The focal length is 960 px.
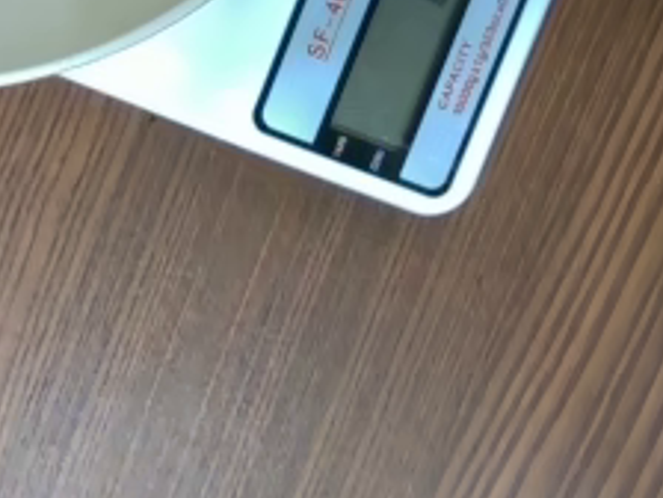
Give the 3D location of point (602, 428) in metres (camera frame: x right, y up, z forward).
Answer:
(0.081, -0.053, 0.288)

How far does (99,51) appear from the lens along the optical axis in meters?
0.161

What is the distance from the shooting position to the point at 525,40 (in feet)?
0.820

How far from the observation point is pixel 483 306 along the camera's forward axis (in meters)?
0.280

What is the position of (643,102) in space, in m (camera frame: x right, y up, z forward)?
(0.089, 0.042, 0.267)

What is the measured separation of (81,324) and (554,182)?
0.463ft

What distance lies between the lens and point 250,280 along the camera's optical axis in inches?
10.98

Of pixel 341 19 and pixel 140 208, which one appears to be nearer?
pixel 341 19

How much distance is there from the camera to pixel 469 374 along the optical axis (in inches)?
11.20

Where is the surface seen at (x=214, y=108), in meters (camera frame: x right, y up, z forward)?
(-0.030, 0.036, 0.247)

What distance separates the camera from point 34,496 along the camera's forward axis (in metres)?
0.293

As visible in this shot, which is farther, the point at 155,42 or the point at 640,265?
the point at 640,265

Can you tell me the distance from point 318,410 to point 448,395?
0.038 meters

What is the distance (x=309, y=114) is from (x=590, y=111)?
0.082 m

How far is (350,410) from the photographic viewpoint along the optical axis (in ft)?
0.941

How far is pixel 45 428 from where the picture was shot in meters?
0.288

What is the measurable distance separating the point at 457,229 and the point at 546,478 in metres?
0.080

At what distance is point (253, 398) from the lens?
0.286m

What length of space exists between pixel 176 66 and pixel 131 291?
0.230ft

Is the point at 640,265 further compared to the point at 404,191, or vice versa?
the point at 640,265

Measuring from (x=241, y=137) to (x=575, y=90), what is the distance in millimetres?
96
